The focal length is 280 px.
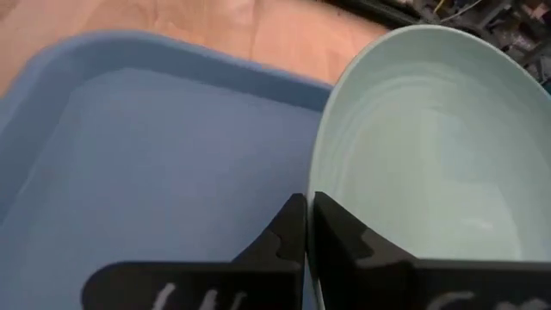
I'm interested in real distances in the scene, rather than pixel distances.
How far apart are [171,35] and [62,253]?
7.74 inches

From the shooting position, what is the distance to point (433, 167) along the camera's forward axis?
15.5cm

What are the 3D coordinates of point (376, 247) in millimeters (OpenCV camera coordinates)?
(23, 21, 63)

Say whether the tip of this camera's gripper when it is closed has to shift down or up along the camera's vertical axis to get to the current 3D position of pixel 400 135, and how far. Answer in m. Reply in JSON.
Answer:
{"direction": "up", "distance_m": 0.030}

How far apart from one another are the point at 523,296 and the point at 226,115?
0.210 meters

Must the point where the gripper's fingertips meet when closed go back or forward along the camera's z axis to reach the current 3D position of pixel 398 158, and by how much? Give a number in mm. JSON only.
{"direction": "forward", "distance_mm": 37}

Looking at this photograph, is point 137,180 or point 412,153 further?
point 137,180

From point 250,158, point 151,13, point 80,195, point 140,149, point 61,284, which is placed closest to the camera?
point 61,284

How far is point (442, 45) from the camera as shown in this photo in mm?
151

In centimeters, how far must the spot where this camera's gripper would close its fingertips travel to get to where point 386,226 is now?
5.3

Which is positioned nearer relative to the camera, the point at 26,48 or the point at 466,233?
the point at 466,233

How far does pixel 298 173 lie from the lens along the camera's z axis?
222mm

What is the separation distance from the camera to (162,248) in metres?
0.160

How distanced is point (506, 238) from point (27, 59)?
12.89 inches

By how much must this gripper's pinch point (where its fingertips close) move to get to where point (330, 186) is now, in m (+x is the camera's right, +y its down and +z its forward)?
(0.013, -0.005, 0.013)

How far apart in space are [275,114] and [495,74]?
15.6 cm

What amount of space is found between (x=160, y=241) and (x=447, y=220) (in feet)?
0.531

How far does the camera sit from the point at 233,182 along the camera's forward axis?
0.198 metres

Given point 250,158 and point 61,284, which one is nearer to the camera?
point 61,284

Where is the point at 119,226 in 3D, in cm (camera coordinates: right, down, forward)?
(-9.0, 4.0, 15.8)

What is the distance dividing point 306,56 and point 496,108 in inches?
7.71

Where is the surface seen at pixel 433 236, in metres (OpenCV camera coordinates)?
(0.083, 0.042, 0.146)

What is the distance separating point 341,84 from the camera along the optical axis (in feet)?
0.388

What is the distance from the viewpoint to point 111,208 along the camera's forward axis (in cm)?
16.1

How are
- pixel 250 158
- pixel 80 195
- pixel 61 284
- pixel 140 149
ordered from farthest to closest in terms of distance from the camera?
pixel 250 158, pixel 140 149, pixel 80 195, pixel 61 284

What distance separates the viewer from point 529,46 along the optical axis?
127.52 inches

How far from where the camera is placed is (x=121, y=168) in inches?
6.88
